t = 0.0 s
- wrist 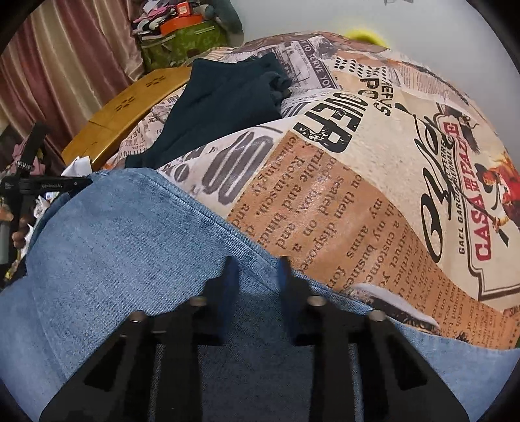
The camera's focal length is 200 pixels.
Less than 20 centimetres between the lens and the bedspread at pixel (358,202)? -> yes
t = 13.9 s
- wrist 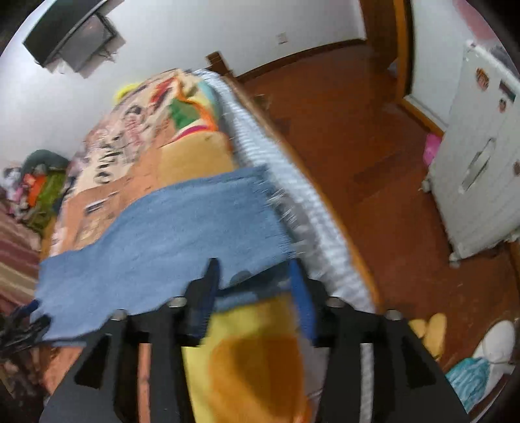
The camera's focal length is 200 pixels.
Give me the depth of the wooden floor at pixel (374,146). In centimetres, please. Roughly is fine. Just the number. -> 78
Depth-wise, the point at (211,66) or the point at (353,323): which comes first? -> point at (353,323)
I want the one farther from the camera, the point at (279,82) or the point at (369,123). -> point at (279,82)
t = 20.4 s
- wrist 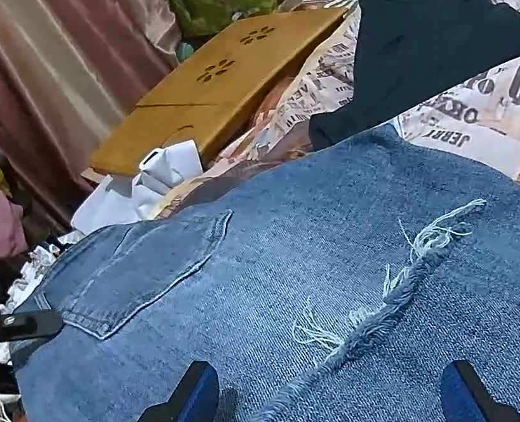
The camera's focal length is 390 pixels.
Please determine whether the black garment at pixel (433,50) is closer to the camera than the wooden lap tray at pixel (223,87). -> yes
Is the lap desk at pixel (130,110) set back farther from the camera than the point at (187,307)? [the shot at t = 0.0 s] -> yes
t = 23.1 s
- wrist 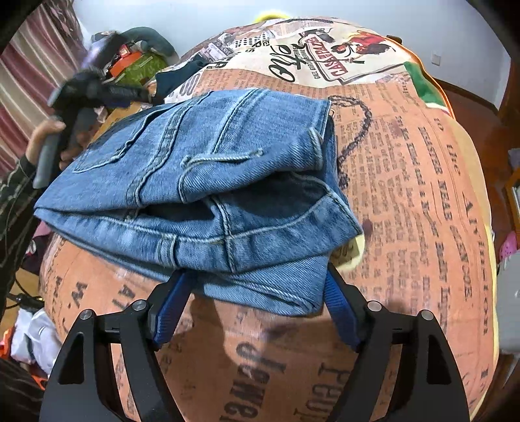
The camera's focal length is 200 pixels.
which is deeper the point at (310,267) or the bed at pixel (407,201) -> bed at pixel (407,201)
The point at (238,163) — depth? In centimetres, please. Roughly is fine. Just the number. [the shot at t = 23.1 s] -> 10
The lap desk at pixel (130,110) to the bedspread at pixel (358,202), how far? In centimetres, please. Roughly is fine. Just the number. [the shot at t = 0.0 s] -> 59
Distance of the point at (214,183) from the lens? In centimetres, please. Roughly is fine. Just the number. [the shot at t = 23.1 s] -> 9
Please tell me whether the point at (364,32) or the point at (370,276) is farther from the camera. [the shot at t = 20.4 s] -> point at (364,32)
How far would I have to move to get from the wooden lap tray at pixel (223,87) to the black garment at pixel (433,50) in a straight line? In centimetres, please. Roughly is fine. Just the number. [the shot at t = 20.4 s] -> 37
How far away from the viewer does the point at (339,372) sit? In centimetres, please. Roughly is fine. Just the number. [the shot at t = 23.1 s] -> 8
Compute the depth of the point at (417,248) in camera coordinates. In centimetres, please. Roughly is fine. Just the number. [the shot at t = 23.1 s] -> 10
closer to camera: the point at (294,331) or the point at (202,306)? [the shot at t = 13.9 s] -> point at (202,306)
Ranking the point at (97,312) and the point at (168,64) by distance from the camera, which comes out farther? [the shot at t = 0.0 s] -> point at (168,64)
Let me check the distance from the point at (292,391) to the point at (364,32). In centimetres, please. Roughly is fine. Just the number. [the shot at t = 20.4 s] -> 49
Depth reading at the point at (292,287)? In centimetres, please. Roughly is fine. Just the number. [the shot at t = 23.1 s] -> 10
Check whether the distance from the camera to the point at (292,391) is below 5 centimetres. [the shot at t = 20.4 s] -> no
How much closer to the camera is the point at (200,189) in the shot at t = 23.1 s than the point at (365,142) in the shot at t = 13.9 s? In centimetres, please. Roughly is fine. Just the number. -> 71
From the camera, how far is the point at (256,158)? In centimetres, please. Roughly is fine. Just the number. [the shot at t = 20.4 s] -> 42
